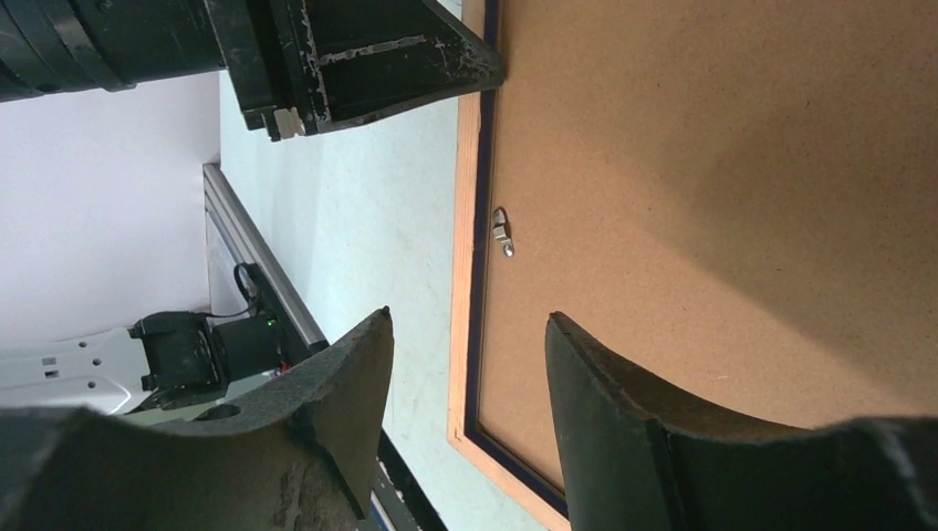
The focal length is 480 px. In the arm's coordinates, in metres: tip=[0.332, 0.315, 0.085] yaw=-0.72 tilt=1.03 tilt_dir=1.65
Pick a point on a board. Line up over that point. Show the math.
Board: pixel (719, 200)
Where the gripper would land: (604, 278)
Gap right in the image ≈ 0.041 m
Gap up in the image ≈ 0.036 m
Image right, in the arm's axes = (cos(yaw), sin(yaw)) = (cos(-0.72), sin(-0.72)) = (0.752, -0.659)
Image up, in the arm's axes = (-sin(yaw), cos(yaw)) = (0.659, 0.752)
Move = gap right × image right + gap up × image up = 0.041 × (0.752, -0.659) + 0.036 × (0.659, 0.752) = (0.055, 0.000) m
Target = tip + move = (0.332, 0.315) + (0.055, 0.000) = (0.387, 0.315) m
Length of the move = √(0.055² + 0.000²) = 0.055 m
Lined up to begin with (within 0.02 m)? 0.055 ≥ 0.02, so no
